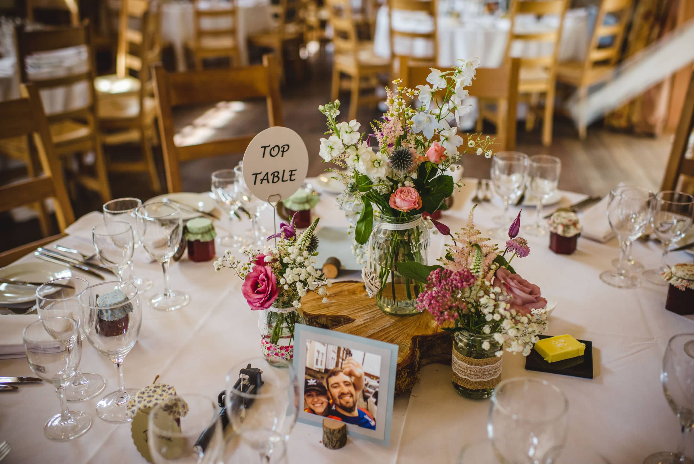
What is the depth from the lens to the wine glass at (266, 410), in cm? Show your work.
Opposite edges: (261, 357), (261, 462)
Physical size across the view ≈ 12.5 cm
Size in the image = 462 - 357 = 105 px
Focal length ≈ 520 px
Depth = focal length · physical size / size in the image = 520 · 12.5 / 105 = 61.9 cm
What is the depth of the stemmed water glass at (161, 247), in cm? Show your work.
Opposite edges: (157, 202), (167, 310)
Physical size across the view ≈ 22.8 cm
Size in the image = √((167 - 157)² + (310 - 202)²) = 108 px
Depth = focal length · physical size / size in the image = 520 · 22.8 / 108 = 109.8 cm
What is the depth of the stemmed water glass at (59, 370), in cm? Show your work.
Opposite edges: (48, 318), (66, 440)
Physical size across the view ≈ 18.4 cm
Size in the image = √((66 - 48)² + (440 - 318)²) = 123 px
Depth = focal length · physical size / size in the image = 520 · 18.4 / 123 = 77.8 cm
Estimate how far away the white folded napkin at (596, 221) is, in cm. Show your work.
Opposite edges: (605, 195), (605, 242)
Physical size across the view ≈ 12.4 cm
Size in the image = 242 - 195 = 47 px
Depth = focal length · physical size / size in the image = 520 · 12.4 / 47 = 137.2 cm
